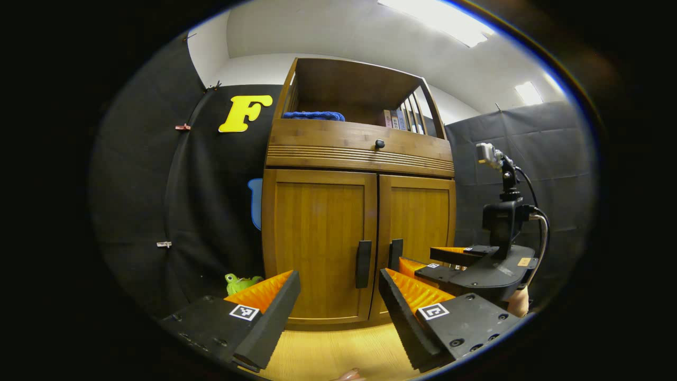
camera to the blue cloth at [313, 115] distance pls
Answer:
The camera is 46.7 cm from the blue cloth at [313, 115].
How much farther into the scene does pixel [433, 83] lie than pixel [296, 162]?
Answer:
It's 119.6 cm farther away.
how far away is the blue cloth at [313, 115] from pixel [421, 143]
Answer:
34.8 cm or so.
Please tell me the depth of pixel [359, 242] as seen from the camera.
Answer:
37.2 cm, roughly.
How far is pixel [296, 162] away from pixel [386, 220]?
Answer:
Roughly 28.0 cm.
